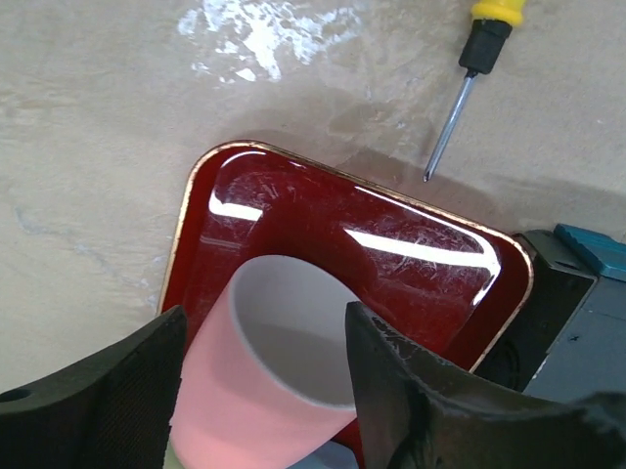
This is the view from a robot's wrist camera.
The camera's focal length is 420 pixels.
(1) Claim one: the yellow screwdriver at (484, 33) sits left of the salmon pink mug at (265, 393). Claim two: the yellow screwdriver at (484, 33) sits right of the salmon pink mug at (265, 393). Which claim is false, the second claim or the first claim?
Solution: the first claim
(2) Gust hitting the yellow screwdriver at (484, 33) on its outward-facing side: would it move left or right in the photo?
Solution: left
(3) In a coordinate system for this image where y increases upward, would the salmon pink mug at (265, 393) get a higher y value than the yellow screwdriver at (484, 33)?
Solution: no
